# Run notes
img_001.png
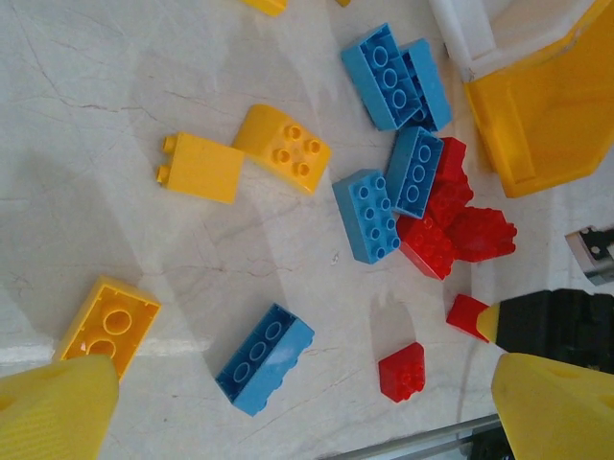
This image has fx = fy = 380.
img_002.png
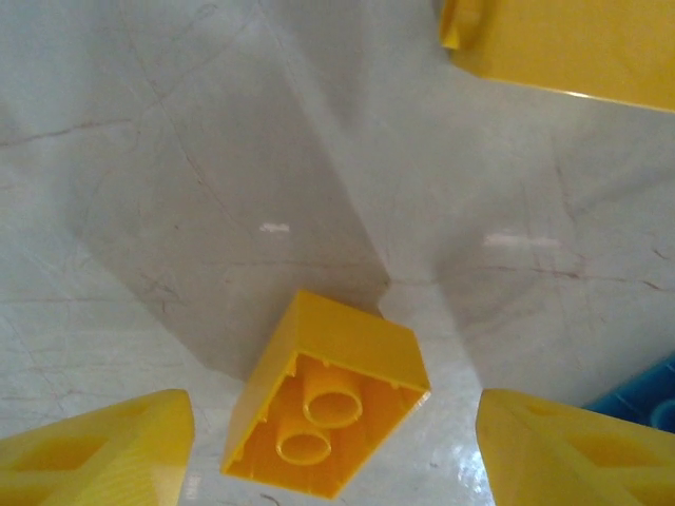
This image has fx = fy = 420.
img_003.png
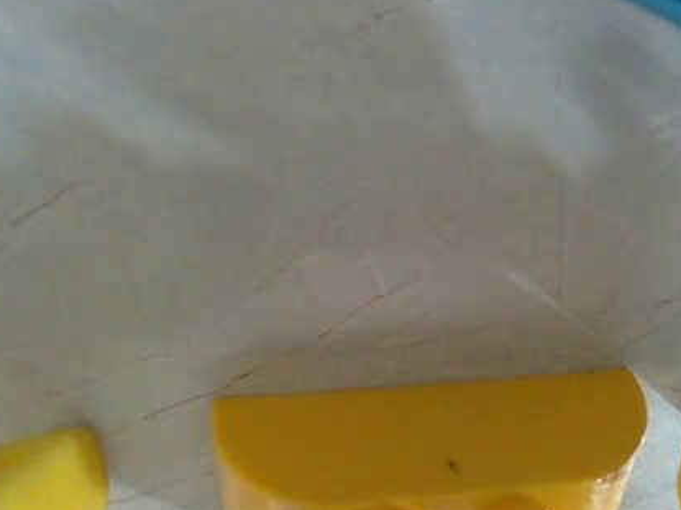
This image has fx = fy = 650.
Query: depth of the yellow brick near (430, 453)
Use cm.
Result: 8.6
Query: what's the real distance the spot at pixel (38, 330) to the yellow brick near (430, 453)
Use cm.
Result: 5.3
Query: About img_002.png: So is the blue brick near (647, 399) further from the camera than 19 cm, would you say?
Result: No.
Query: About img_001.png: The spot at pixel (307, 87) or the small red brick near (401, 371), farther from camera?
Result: small red brick near (401, 371)
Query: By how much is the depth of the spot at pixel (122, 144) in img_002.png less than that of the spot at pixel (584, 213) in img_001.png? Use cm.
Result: 41.2
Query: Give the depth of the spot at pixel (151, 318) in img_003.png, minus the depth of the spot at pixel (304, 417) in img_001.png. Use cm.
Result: -20.4
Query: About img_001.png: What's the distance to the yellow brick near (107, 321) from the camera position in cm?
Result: 18.7
